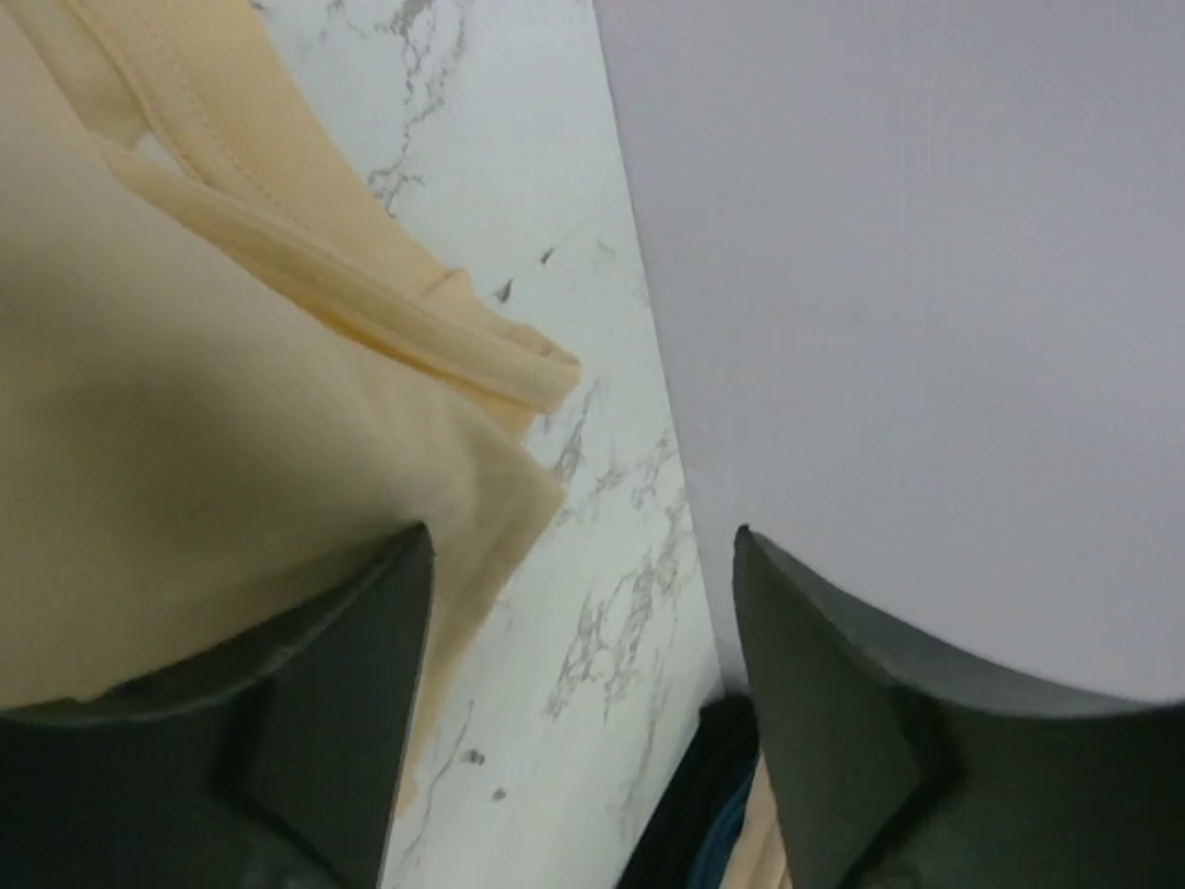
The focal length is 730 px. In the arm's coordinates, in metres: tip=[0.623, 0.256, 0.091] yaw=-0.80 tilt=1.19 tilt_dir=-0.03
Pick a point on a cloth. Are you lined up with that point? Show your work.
Cloth: at (723, 751)
Where the gripper would land, going straight down: (476, 530)
Error right in the image ~ 0.229 m
Error up in the image ~ -0.185 m
Image right, in the arm's axes = (cos(yaw), sin(yaw)) = (cos(-0.80), sin(-0.80)) = (0.697, -0.717)
Image up, in the arm's axes = (-sin(yaw), cos(yaw)) = (0.717, 0.697)
Move = error right * image right + error up * image up = 0.229 * (0.697, -0.717) + (-0.185) * (0.717, 0.697) = (0.027, -0.293) m
Goal = tip + move = (0.623, 0.256) + (0.027, -0.293) = (0.650, -0.037) m
Distance to move = sqrt(0.027**2 + (-0.293)**2) = 0.294 m
Lined up (within 0.02 m)? 0.294 >= 0.02, so no
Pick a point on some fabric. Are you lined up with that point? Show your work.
Fabric: at (760, 852)
Where the gripper would land, going straight down: (476, 530)
Error right in the image ~ 0.183 m
Error up in the image ~ -0.202 m
Image right, in the arm's axes = (cos(yaw), sin(yaw)) = (cos(-0.80), sin(-0.80)) = (0.697, -0.717)
Image up, in the arm's axes = (-sin(yaw), cos(yaw)) = (0.717, 0.697)
Move = error right * image right + error up * image up = 0.183 * (0.697, -0.717) + (-0.202) * (0.717, 0.697) = (-0.017, -0.272) m
Goal = tip + move = (0.623, 0.256) + (-0.017, -0.272) = (0.606, -0.016) m
Distance to move = sqrt((-0.017)**2 + (-0.272)**2) = 0.273 m
Lined up (within 0.02 m)? 0.273 >= 0.02, so no
